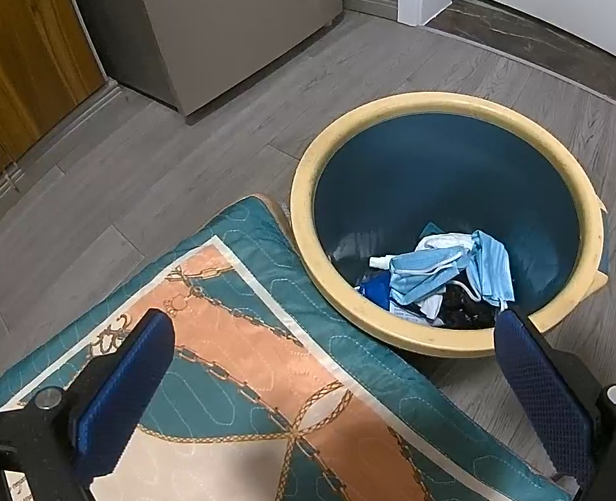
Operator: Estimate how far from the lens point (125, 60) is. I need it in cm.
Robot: 76.7 centimeters.
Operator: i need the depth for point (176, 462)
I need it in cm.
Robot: 24.2 centimeters.
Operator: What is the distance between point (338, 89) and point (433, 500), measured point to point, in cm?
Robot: 78.5 centimeters.
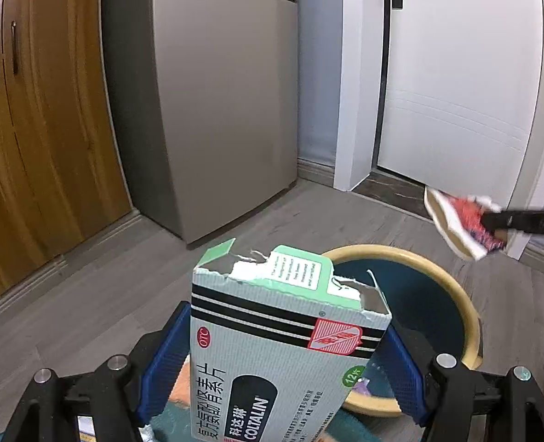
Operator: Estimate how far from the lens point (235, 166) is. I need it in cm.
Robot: 85.2 centimeters.
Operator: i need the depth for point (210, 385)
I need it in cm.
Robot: 10.8 centimeters.
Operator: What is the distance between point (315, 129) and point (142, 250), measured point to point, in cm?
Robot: 79.1 centimeters.
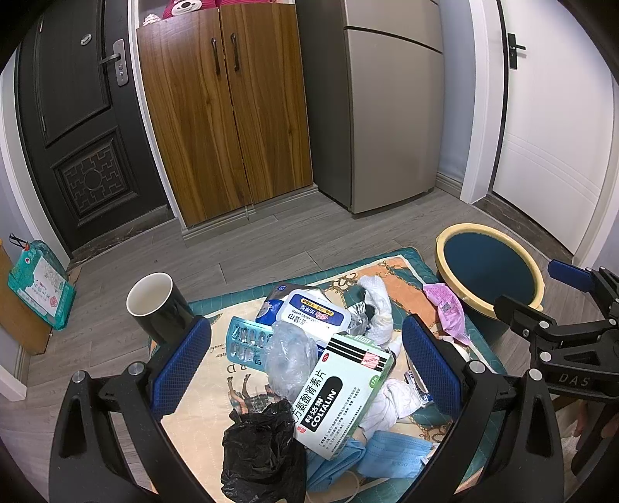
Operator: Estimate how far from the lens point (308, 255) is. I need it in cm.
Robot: 82.4 centimeters.
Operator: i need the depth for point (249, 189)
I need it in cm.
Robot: 92.6 centimeters.
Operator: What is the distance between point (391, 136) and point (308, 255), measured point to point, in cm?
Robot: 55.8 centimeters.
